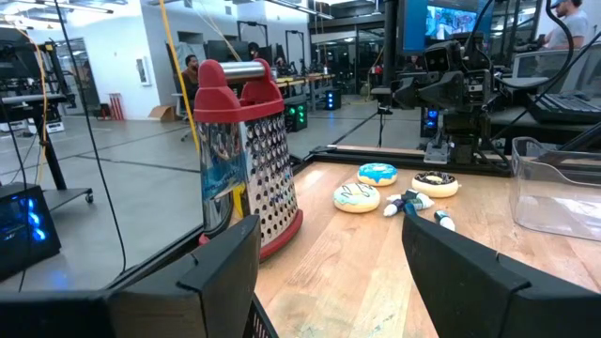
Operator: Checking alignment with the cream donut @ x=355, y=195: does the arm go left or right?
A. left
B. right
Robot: B
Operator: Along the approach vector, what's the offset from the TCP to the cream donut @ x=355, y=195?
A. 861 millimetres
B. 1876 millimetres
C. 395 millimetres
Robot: C
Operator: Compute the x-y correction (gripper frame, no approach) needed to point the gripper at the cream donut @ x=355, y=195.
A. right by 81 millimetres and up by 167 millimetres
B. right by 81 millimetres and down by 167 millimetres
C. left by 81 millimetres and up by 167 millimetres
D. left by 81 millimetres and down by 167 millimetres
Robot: B
